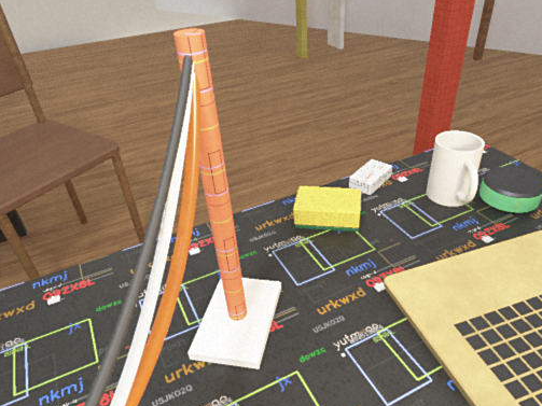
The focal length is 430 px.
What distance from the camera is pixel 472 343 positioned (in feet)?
1.416

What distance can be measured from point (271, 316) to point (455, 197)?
343mm

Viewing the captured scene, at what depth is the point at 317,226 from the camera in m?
0.618

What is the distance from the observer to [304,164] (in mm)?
2154

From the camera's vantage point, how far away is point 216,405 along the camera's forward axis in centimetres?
41.3

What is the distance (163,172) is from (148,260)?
5.9cm

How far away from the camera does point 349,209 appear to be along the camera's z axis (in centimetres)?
59.7

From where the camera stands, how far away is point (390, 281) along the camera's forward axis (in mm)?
512

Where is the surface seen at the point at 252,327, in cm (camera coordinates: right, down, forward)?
(-2.0, 13.6, 46.7)

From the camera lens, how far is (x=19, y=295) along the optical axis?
21.85 inches

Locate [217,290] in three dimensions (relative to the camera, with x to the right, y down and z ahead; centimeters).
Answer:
(-6.4, 10.4, 51.7)

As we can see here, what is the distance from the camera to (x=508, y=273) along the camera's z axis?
0.509 meters

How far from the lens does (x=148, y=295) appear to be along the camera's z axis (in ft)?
0.920

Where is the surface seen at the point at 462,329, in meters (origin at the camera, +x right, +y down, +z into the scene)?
(0.204, 0.134, 0.447)
